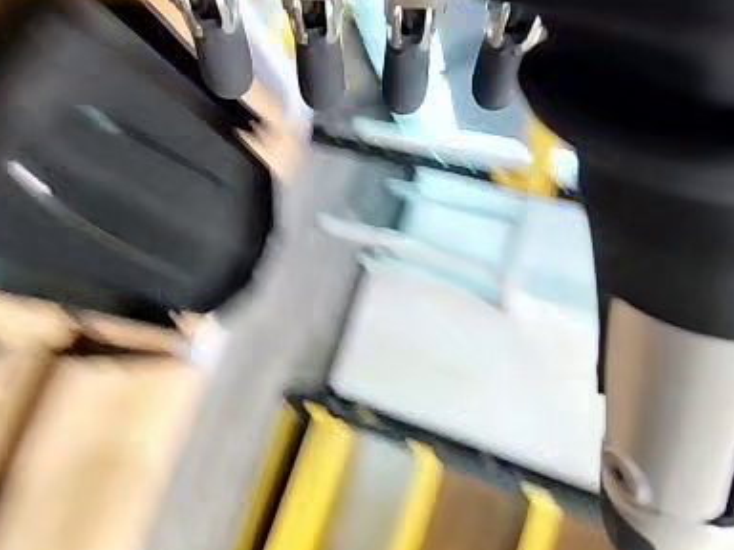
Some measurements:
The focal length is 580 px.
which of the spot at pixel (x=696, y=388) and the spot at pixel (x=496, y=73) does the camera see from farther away The spot at pixel (x=496, y=73), I'd say.
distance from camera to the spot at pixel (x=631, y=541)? The camera is 8.6 cm from the spot at pixel (x=631, y=541).
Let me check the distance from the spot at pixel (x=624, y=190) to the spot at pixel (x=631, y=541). They're about 5.7 cm apart.
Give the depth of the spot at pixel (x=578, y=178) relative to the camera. Its depth is about 6.6 cm.
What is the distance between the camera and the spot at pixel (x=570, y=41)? Approximately 5.8 cm.
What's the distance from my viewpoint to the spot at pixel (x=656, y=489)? Depth: 7.7 cm.
